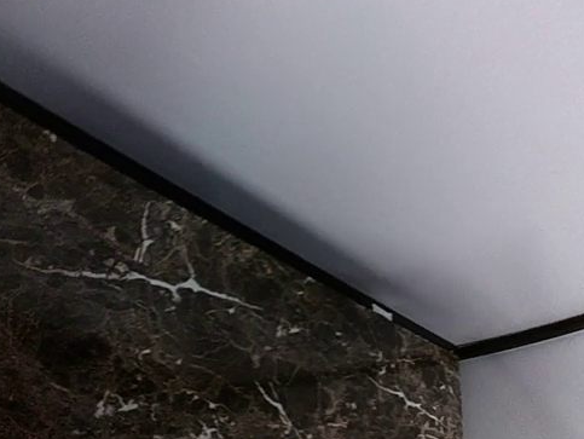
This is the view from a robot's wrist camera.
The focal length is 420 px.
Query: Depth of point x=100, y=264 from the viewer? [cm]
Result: about 36.2 cm
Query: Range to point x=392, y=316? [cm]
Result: about 75.9 cm
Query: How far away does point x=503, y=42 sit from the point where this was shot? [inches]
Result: about 12.0 in
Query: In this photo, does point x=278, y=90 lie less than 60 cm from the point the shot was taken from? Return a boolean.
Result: true
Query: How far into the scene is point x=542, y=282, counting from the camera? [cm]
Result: about 66.9 cm
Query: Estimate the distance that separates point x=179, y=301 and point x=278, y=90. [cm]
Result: about 23.3 cm
